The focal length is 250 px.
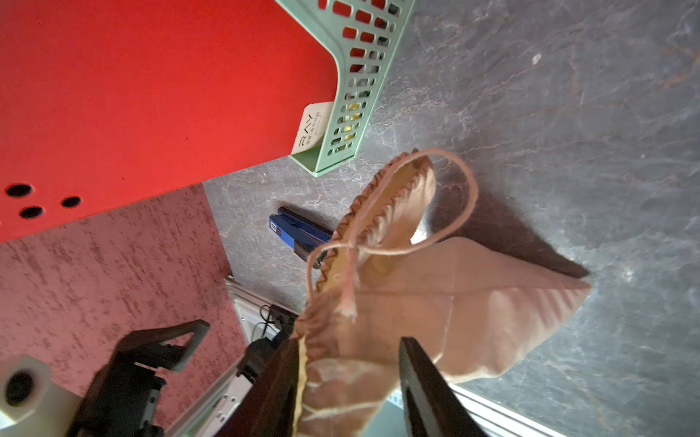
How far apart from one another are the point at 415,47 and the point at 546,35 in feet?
0.37

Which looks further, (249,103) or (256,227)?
(256,227)

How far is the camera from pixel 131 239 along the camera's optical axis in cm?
56.2

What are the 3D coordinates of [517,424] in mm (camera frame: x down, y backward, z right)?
(292, -363, 254)

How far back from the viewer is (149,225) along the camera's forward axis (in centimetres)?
58.8

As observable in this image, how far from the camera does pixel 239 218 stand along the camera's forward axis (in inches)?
23.07

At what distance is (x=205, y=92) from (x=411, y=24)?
0.22 metres

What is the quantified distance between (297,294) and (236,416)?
525mm

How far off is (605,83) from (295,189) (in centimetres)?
38.9

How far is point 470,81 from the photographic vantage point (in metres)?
0.24

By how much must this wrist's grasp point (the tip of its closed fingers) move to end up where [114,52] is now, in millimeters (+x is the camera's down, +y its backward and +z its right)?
(-117, -13, -103)

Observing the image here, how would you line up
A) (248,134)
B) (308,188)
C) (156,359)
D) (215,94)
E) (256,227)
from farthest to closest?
(256,227) > (308,188) > (156,359) > (248,134) > (215,94)

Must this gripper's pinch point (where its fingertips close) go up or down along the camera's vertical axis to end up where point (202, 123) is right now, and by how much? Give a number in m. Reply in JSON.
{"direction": "up", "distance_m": 0.108}

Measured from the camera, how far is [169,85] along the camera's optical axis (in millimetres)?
134

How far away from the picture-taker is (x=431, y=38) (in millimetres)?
248

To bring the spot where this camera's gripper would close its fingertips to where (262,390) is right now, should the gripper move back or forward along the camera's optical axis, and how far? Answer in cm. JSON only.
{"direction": "back", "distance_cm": 2.7}

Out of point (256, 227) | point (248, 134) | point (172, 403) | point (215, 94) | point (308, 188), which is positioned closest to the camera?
point (215, 94)

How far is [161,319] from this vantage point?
0.63m

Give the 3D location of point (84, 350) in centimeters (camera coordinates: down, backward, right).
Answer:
(26.9, -51.7, -55.3)

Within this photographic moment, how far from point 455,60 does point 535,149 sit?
112 mm

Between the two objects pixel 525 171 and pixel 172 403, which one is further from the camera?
pixel 172 403

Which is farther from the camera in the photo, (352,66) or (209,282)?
(209,282)

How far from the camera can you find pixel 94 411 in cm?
20.6

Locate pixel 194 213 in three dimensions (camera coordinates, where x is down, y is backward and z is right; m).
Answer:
(0.000, -0.666, -0.412)

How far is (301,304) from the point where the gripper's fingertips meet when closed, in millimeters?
512

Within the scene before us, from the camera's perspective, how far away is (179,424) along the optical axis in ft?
2.25

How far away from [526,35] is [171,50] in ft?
0.87
